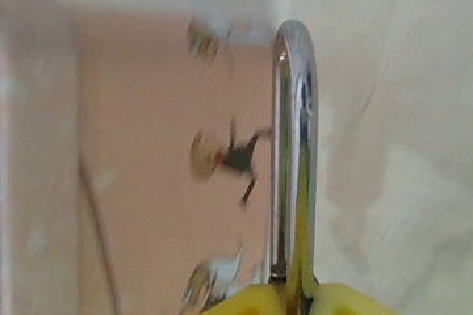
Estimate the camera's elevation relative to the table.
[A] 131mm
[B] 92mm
A
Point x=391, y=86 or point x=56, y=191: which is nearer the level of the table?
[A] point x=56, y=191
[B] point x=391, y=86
B
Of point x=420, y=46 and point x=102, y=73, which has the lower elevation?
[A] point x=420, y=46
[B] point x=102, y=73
A
